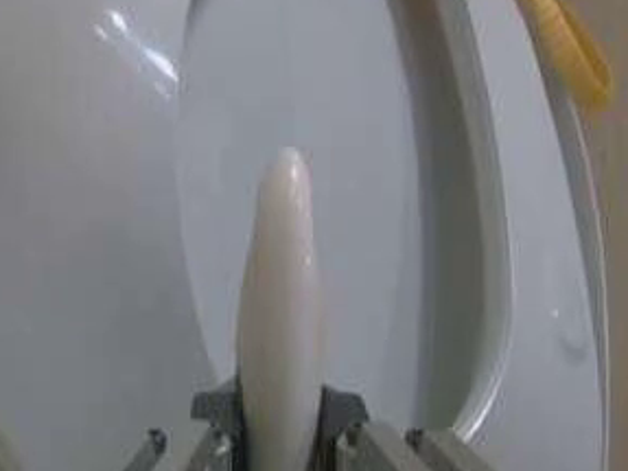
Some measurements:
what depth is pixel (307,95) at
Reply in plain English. Close to 40.9 cm.
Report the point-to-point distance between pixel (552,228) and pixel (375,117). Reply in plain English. Approximately 11.3 cm.
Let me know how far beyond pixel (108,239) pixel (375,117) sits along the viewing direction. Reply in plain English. About 19.1 cm.
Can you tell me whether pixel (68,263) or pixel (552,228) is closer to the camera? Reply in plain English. Looks like pixel (68,263).
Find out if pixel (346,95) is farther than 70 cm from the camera No.
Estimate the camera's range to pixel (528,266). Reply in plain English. Around 39.6 cm.
